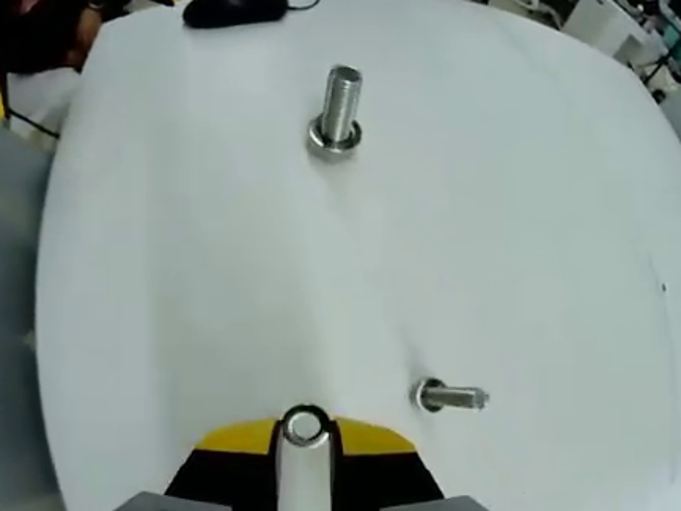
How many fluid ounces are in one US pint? One US pint is 16 US fluid ounces.
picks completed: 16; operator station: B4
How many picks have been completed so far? 16 picks
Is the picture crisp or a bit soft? The picture is a bit soft, with fine details looking slightly blurred.
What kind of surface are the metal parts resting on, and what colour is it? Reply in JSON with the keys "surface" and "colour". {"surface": "table", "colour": "white"}
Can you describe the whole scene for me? A gripper with black and yellow fingers reaches in from the bottom of the view over a white table, with a shiny metal part between its fingers. Two silver bolt-like metal parts with rings around them are on the table, one toward the top and one toward the lower right. A black object like a computer mouse sits at the far edge, and there is some clutter in the background.
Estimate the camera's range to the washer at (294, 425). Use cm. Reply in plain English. Roughly 11.8 centimeters.
